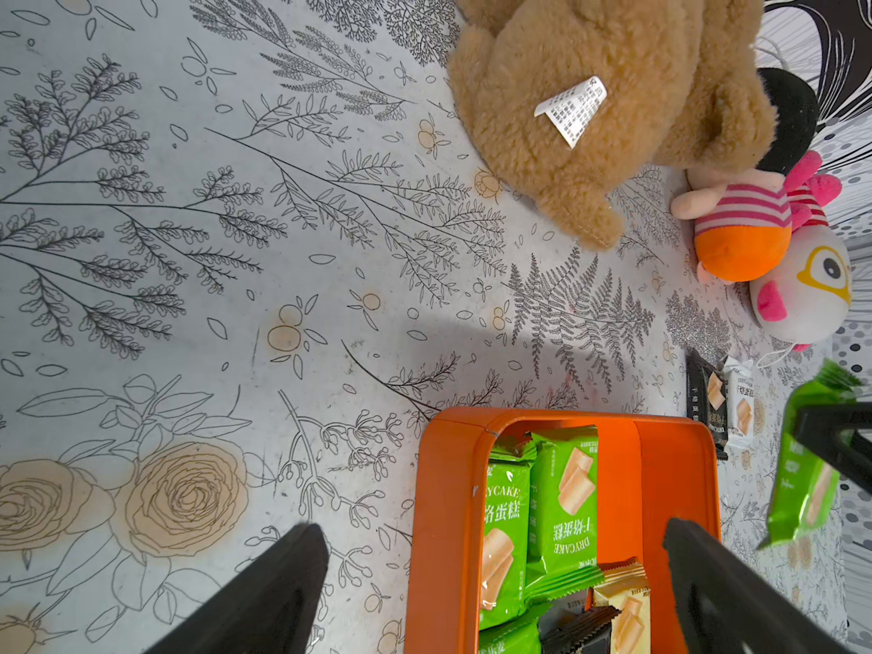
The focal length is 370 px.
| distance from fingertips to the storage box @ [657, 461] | 0.224m |
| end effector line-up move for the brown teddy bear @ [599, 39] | 0.049m right, then 0.121m up |
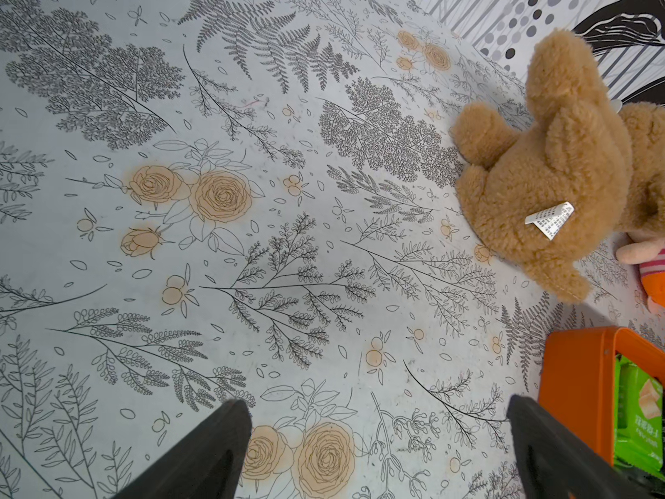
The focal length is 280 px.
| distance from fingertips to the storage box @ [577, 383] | 0.220m |
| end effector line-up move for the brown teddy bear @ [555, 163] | 0.136m right, then 0.048m up |
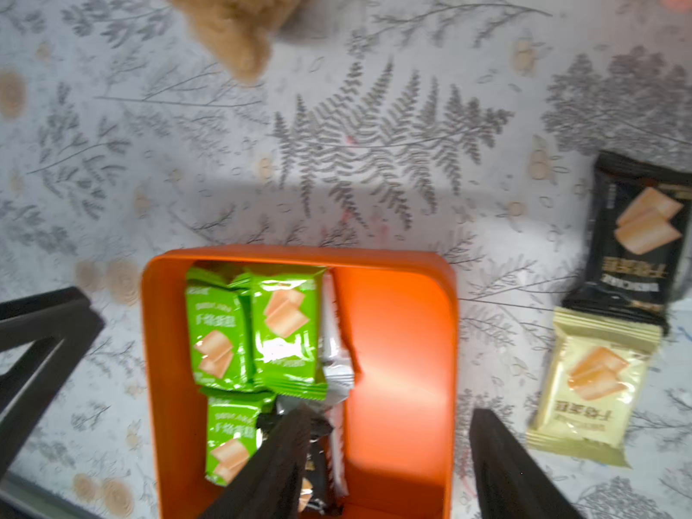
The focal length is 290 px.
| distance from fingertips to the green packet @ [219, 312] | 0.150m |
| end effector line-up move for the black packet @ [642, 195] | 0.131m right, then 0.048m up |
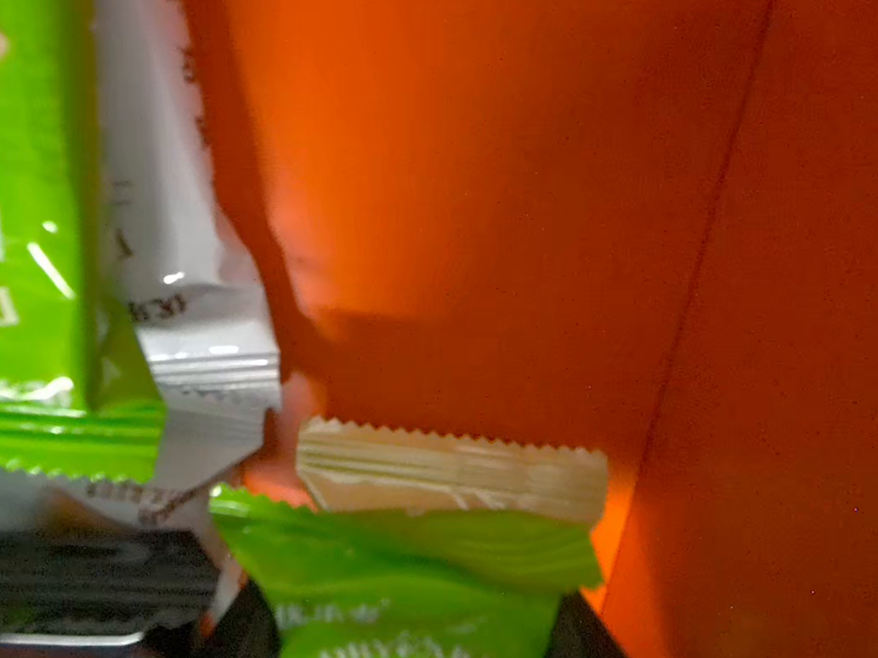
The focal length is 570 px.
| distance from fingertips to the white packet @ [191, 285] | 0.060m |
